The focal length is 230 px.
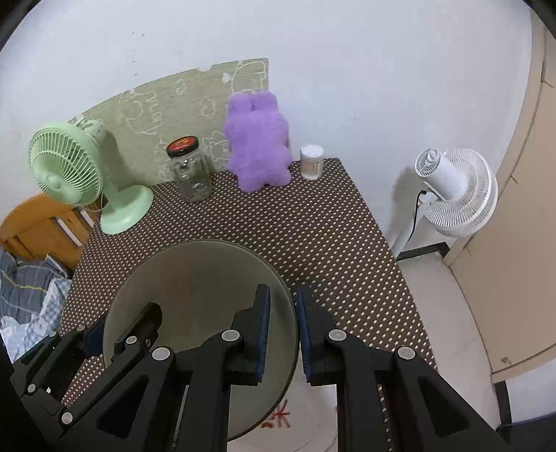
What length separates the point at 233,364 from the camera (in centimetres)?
6.5

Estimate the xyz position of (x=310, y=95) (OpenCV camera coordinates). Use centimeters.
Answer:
(7.5, -31.1, 46.6)

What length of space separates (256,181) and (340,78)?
0.323 meters

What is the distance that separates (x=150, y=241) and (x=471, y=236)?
1383mm

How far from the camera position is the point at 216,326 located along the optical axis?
134 millimetres

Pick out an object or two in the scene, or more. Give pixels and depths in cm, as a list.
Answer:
- dotted brown table (319, 240): 40.1 cm
- white floor fan (455, 189): 47.1 cm
- large grey-green bowl (196, 288): 14.0 cm

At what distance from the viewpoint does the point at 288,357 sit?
0.094 meters

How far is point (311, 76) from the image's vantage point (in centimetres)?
42.9

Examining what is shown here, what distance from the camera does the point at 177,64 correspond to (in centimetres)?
35.8

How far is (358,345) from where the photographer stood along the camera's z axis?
0.068 meters

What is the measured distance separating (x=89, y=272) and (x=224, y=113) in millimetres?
486

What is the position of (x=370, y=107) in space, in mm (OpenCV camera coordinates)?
(242, -314, 498)

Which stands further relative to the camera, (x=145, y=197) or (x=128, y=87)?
(x=145, y=197)

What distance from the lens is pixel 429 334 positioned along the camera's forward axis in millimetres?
863

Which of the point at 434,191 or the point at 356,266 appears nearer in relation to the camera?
the point at 356,266

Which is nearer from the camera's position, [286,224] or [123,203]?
[286,224]

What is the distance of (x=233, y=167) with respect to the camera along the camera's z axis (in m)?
0.470

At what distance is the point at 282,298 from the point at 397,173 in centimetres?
72.6
